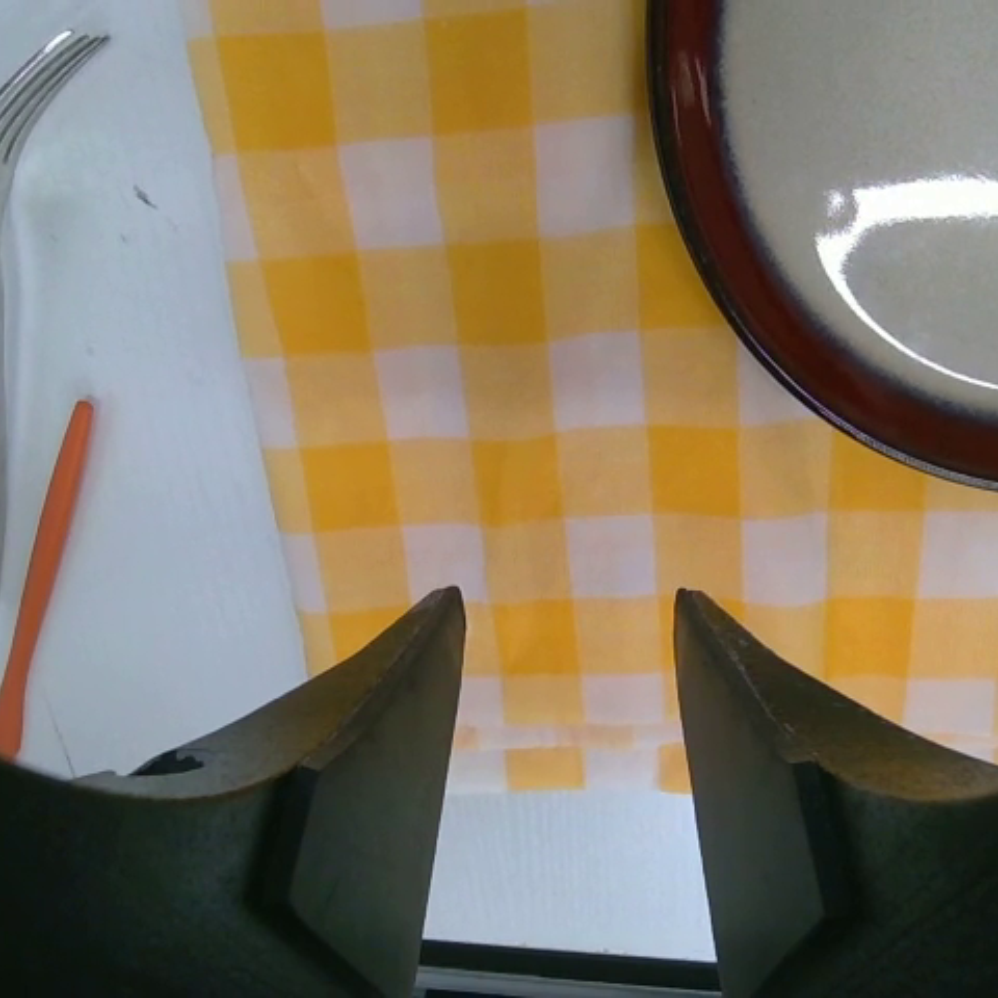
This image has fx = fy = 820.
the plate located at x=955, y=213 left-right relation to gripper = right
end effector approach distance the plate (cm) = 9
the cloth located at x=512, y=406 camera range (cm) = 22
